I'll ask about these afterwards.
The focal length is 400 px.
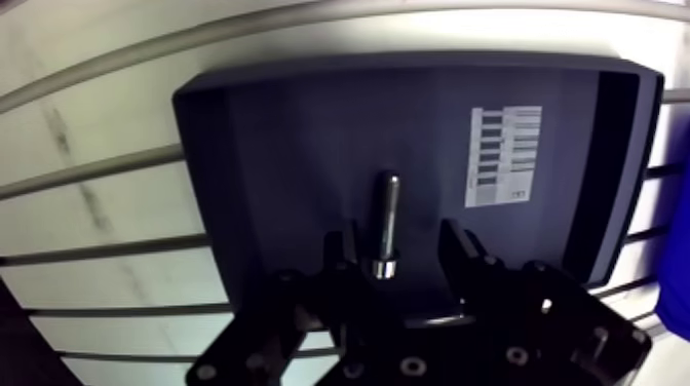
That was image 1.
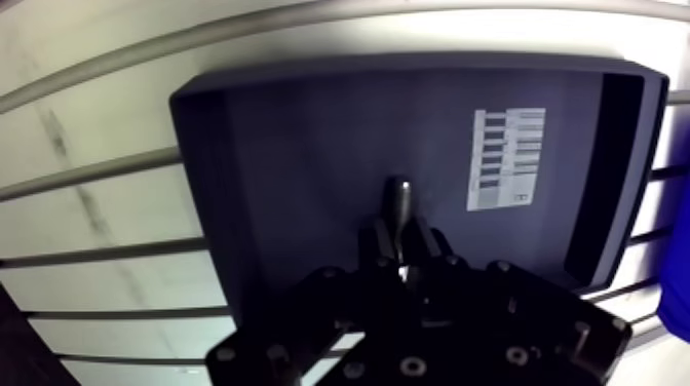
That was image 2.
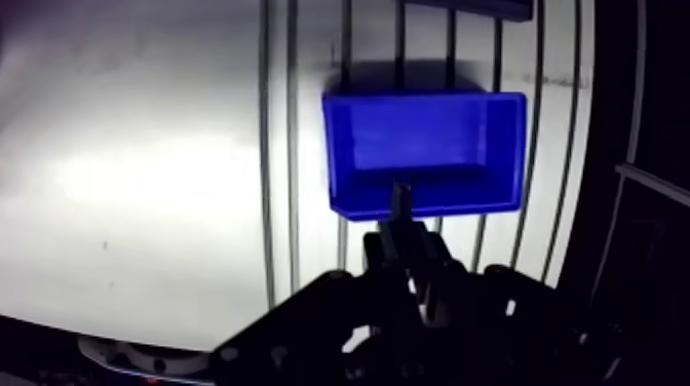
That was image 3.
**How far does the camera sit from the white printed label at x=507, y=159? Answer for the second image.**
16.7cm

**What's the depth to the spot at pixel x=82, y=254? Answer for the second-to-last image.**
20.5cm

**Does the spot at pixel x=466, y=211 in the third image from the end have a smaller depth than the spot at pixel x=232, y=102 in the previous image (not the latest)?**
nope

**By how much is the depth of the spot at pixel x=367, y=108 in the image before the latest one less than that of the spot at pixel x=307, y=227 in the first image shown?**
3.2cm

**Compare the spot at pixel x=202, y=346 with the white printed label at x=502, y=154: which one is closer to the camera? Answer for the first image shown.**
the white printed label at x=502, y=154

